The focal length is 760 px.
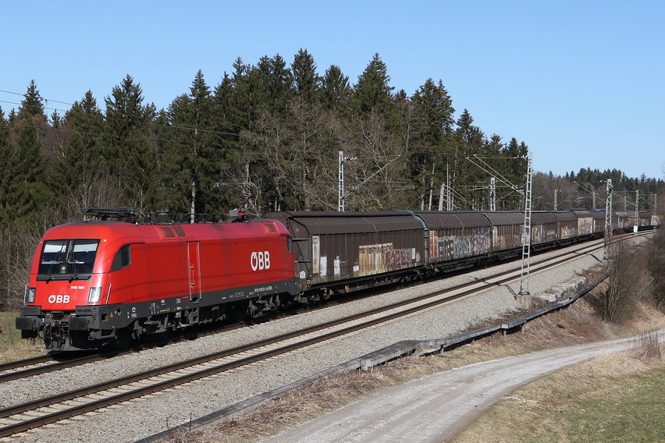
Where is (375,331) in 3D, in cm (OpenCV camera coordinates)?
(143, 371, 2568)

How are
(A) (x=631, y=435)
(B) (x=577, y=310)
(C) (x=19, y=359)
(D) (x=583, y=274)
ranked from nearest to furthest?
1. (A) (x=631, y=435)
2. (C) (x=19, y=359)
3. (B) (x=577, y=310)
4. (D) (x=583, y=274)

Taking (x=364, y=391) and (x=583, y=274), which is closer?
(x=364, y=391)

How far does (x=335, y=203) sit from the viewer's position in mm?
59557

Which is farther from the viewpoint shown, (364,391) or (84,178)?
(84,178)

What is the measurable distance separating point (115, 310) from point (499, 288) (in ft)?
82.3

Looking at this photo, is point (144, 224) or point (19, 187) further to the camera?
point (19, 187)

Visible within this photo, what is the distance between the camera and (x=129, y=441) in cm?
1280

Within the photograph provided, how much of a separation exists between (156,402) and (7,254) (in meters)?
43.4

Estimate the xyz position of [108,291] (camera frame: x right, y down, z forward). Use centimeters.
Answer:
(-565, 176, 1916)

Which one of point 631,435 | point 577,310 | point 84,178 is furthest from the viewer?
point 84,178

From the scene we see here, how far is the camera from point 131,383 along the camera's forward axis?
1717cm

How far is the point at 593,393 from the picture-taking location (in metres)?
21.9

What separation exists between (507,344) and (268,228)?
9527mm

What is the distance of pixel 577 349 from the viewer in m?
29.9

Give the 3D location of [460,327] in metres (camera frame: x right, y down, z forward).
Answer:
(4.73, 3.95, 28.38)

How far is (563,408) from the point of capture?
1862cm

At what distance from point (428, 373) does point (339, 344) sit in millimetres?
3760

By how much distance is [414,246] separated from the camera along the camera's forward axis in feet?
133

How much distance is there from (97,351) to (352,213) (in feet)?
56.2

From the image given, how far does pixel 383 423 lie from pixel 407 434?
2.34 feet

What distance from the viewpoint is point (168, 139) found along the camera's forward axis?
6908 centimetres

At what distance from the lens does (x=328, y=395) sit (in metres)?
15.8
